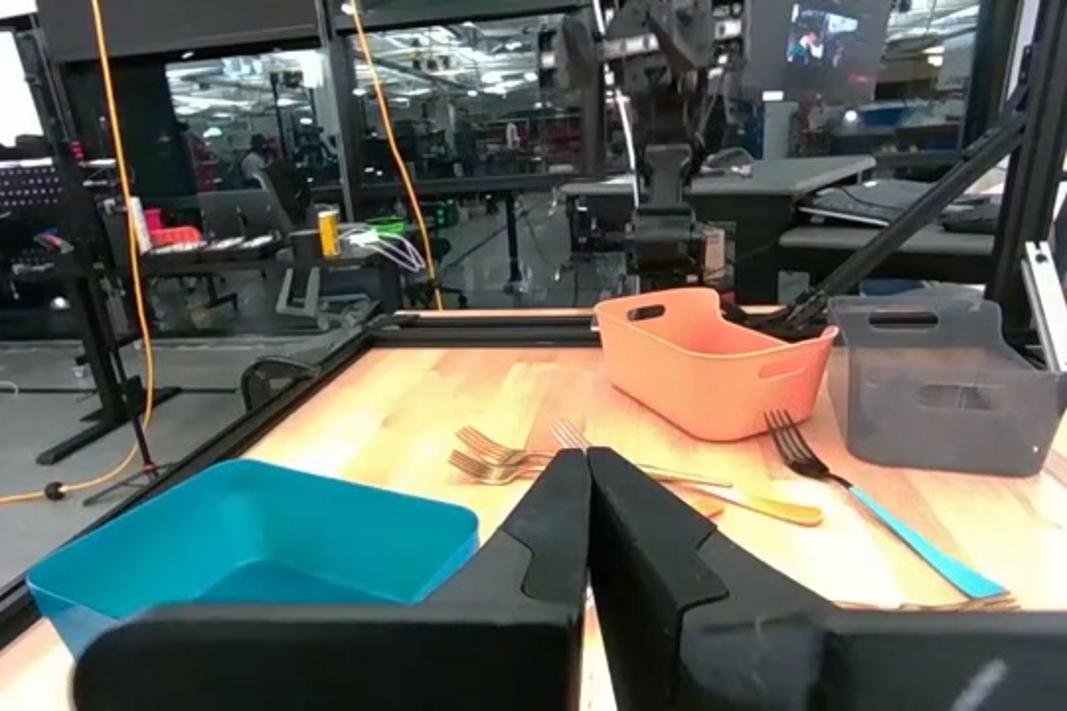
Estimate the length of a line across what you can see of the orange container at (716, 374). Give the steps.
True size ~ 19.5 cm
Edge pixels: (600, 330), (815, 398)
Apparent size = sqrt((815 - 600)**2 + (398 - 330)**2) = 225 px
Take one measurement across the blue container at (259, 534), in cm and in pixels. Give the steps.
True size ~ 20.8 cm
Edge pixels: (26, 577), (468, 509)
Apparent size = sqrt((468 - 26)**2 + (577 - 509)**2) = 447 px
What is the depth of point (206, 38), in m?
3.435
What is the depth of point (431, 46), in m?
3.523
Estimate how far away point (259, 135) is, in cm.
357.0
